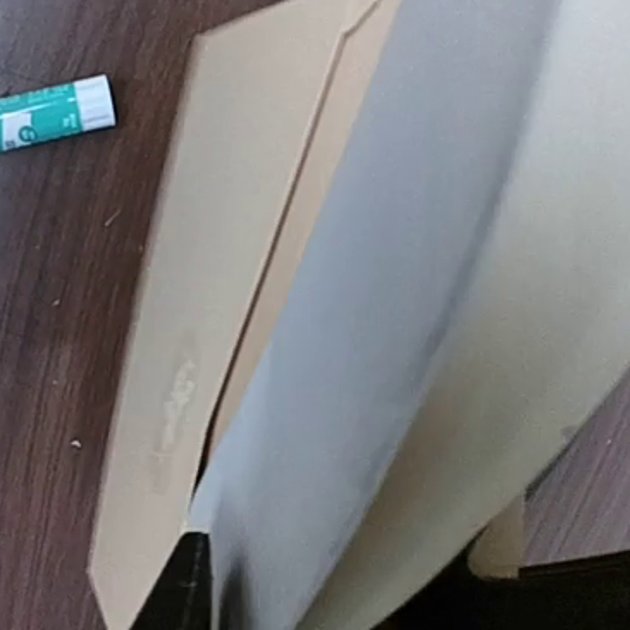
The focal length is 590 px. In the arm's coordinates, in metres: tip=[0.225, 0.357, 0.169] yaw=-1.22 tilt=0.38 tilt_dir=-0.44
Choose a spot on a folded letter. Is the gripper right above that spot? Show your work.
Folded letter: at (508, 216)
Where the gripper would land: (146, 323)
Offset right in the picture ≈ 0.017 m
Offset up in the picture ≈ 0.062 m
Picture right, in the arm's axes = (cos(yaw), sin(yaw)) = (cos(-1.22), sin(-1.22)) = (0.344, -0.939)
Picture up, in the arm's axes = (-sin(yaw), cos(yaw)) = (0.939, 0.344)
Move = offset right × picture right + offset up × picture up = 0.017 × (0.344, -0.939) + 0.062 × (0.939, 0.344) = (0.064, 0.005) m
Goal = tip + move = (0.225, 0.357) + (0.064, 0.005) = (0.289, 0.362) m
Distance to move = √(0.064² + 0.005²) = 0.064 m
Lined up (within 0.02 m)? 0.064 ≥ 0.02, so no
